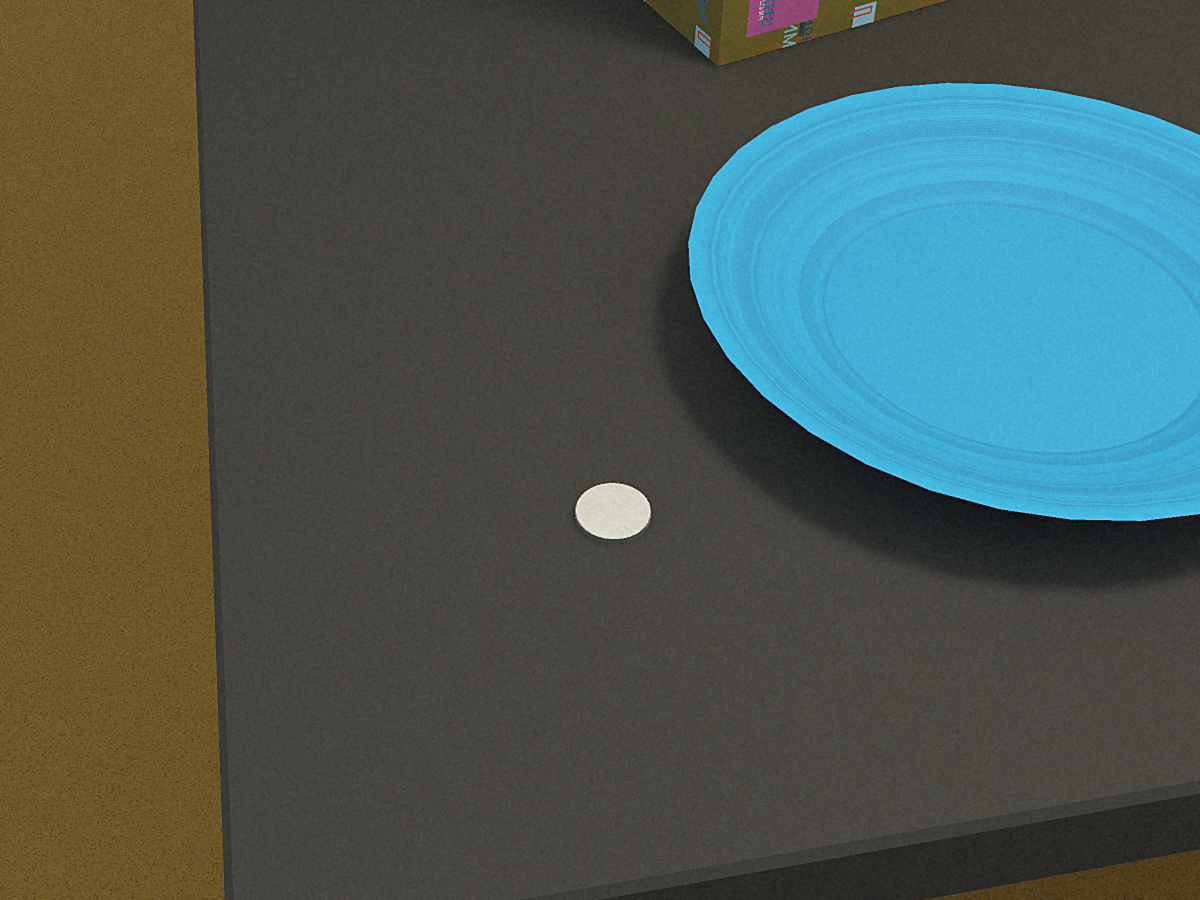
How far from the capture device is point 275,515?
37.9 centimetres

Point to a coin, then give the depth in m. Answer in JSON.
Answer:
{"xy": [613, 513], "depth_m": 0.379}

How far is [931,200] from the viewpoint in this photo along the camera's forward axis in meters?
0.469

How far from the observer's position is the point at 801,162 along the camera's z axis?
1.515ft

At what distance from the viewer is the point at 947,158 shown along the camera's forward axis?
18.70 inches

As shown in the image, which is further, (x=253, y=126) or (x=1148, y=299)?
(x=253, y=126)

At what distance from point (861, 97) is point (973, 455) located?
0.144m

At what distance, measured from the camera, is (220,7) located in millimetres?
551

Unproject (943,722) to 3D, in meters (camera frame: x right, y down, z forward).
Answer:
(0.076, 0.061, 0.340)

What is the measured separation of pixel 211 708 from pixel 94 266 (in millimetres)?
656

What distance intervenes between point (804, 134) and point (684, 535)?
15.3 cm

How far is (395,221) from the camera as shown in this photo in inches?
18.27

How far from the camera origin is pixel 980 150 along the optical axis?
1.563 ft

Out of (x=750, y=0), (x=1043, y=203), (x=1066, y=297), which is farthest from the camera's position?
(x=750, y=0)

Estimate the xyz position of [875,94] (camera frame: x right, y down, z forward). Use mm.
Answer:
(86, -111, 479)

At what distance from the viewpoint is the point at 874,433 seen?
38.3 centimetres

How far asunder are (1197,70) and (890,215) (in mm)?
154
